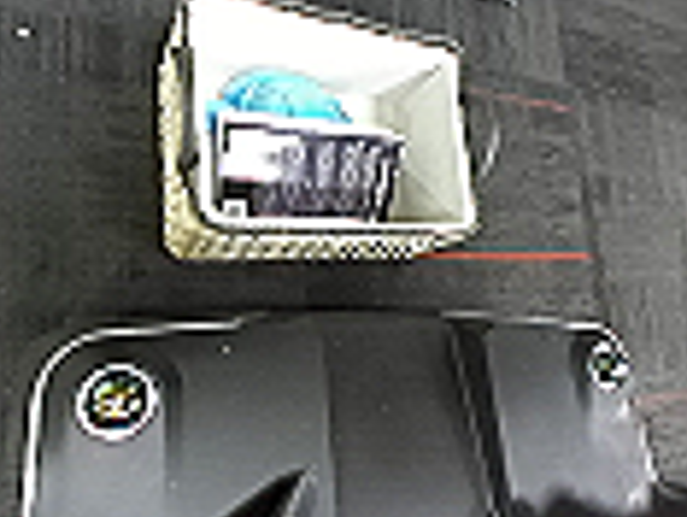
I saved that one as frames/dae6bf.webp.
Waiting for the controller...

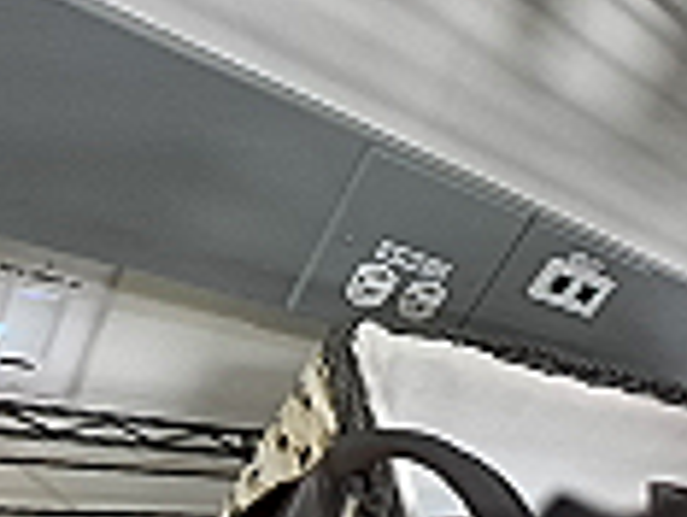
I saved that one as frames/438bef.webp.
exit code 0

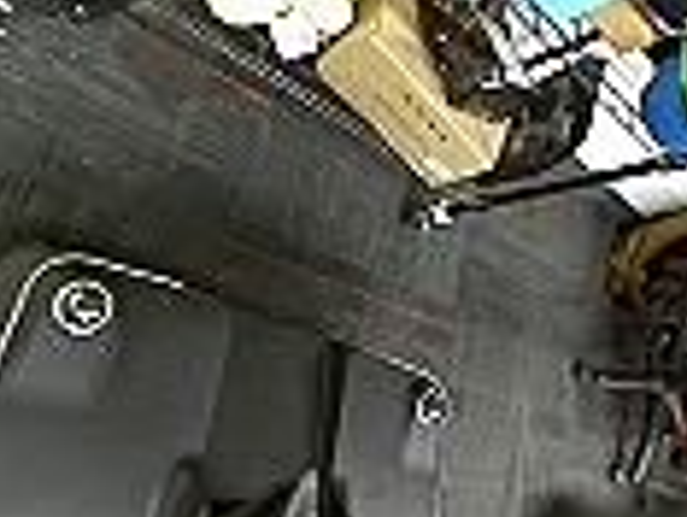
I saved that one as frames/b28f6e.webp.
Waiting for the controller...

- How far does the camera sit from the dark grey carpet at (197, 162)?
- The camera is 96.0 cm from the dark grey carpet at (197, 162).
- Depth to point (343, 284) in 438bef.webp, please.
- About 33.0 cm.
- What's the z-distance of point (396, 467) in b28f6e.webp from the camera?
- I'd estimate 79.0 cm.
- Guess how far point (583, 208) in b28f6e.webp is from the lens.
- The depth is 177.5 cm.
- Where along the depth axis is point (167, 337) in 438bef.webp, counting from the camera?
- Its depth is about 37.6 cm.
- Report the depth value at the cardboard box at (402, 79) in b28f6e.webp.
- Close to 81.1 cm.
